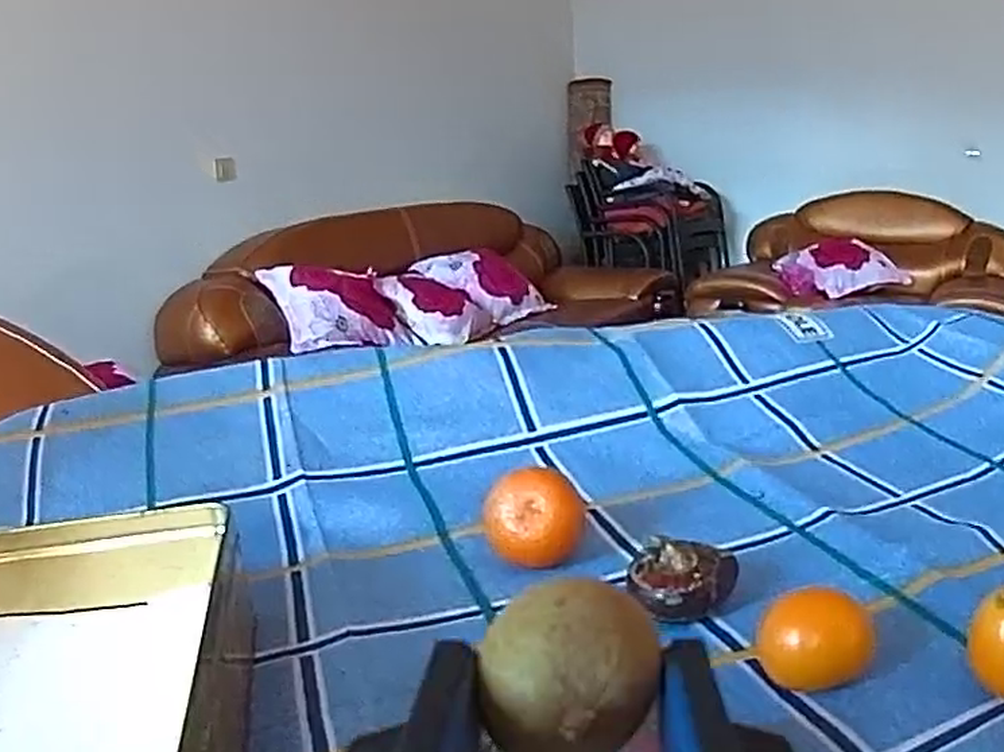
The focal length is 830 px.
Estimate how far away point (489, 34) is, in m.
3.85
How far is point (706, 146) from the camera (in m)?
4.30
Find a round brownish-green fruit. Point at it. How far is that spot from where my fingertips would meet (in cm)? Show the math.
Where the fingertips would meet: at (566, 672), depth ≈ 13.1 cm
Round brownish-green fruit: at (573, 652), depth ≈ 10.8 cm
Ahead = object depth - fingertip depth = 10.8 - 13.1 = -2.3 cm
Right of the fingertips ≈ 0.1 cm
Down from the fingertips ≈ -0.9 cm
Straight-line distance = √(ahead² + right² + down²) = √((-2.3)² + 0.1² + (-0.9)²) = 2.5 cm
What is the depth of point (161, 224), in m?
2.55
